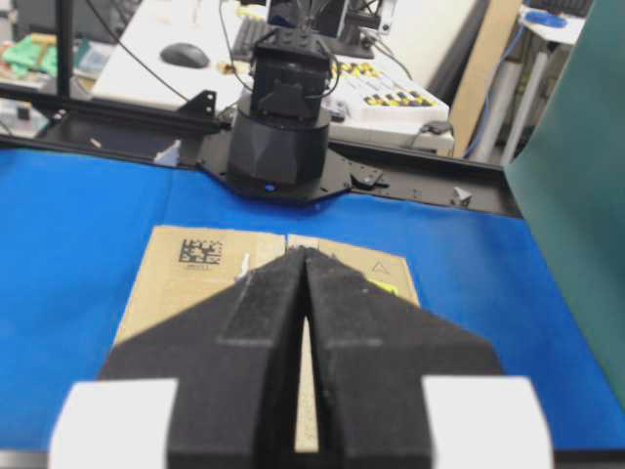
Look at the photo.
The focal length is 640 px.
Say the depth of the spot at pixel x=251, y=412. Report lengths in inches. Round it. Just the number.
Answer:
3
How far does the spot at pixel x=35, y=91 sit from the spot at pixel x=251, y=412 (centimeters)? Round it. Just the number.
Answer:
99
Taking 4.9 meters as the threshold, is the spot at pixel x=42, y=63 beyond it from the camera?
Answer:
no
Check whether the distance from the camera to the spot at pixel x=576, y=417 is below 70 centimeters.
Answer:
yes
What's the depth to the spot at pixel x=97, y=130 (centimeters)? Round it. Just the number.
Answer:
87
